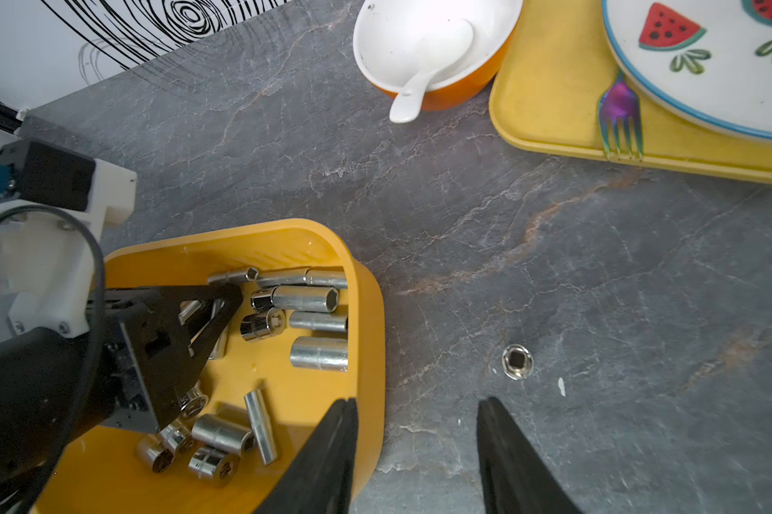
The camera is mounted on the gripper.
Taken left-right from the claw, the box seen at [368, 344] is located 3cm left.
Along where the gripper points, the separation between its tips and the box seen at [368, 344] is 6cm.
